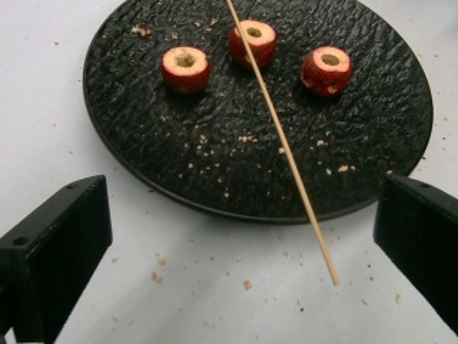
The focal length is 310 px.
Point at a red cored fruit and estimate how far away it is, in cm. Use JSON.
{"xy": [327, 66], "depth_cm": 18.3}
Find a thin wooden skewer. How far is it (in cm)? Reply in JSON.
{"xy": [274, 116], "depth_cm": 18.5}
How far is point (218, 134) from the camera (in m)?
0.178
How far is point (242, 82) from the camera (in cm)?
20.2
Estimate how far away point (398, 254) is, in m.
0.087
